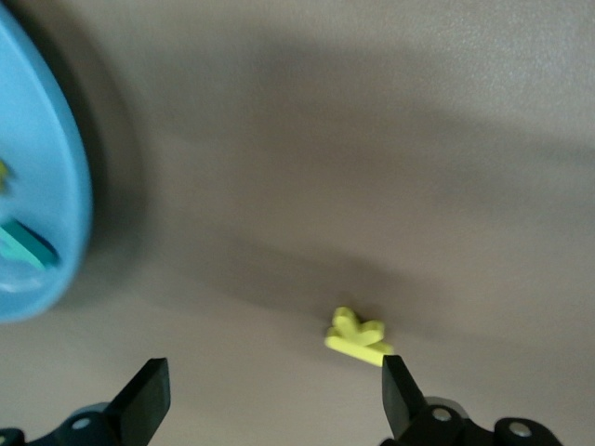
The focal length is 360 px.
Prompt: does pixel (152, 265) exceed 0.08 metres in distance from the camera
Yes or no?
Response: Yes.

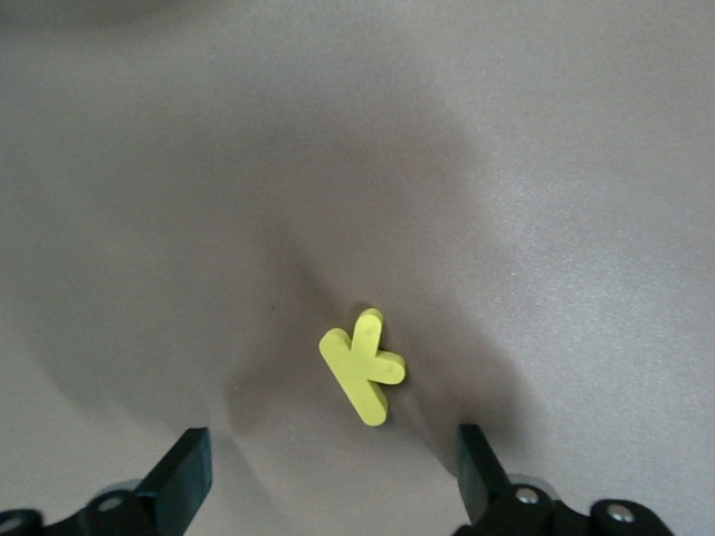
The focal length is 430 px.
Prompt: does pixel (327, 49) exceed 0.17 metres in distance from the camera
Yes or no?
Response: No.

